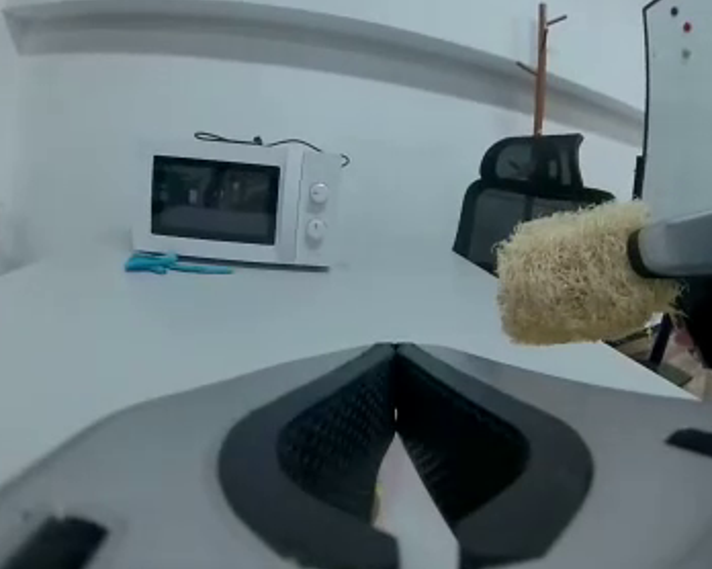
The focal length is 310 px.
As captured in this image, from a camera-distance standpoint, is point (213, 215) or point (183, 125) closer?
point (213, 215)

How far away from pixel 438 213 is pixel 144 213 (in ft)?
3.14

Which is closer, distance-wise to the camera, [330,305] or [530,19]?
[330,305]

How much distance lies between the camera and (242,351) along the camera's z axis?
0.38m

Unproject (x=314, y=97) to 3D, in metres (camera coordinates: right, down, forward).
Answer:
(-0.160, -0.632, 0.925)

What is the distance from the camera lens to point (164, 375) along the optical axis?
31.5cm

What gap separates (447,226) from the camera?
115.7cm

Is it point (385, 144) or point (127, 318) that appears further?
point (385, 144)

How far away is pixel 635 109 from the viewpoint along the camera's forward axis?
0.98m

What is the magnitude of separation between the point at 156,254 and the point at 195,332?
1.017 feet

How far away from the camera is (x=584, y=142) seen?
3.679 ft

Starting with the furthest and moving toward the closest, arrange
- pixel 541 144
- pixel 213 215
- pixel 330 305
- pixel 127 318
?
pixel 541 144 → pixel 213 215 → pixel 330 305 → pixel 127 318

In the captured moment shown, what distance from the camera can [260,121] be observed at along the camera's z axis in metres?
0.93

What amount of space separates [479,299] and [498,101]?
92.6cm

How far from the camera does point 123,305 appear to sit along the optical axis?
0.42m

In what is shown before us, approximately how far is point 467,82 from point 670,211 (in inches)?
33.54

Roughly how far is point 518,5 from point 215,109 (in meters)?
1.22

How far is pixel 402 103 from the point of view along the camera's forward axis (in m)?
0.97

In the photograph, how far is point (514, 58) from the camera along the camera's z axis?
828 mm

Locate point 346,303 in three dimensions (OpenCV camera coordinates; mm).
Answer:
(-16, 33, 538)

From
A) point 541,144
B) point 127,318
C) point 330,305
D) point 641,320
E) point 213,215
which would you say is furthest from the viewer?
point 541,144

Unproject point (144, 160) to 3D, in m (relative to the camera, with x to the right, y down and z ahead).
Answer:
(-0.429, -0.218, 0.523)

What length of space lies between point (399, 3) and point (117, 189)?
1193mm
